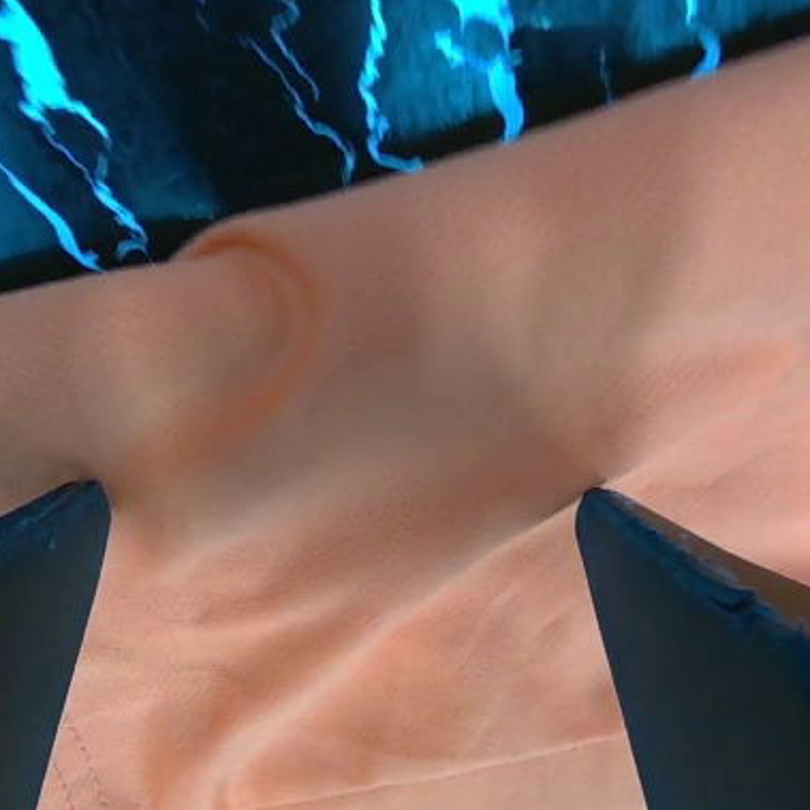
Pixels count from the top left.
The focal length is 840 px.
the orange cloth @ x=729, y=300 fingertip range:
7.4 centimeters.
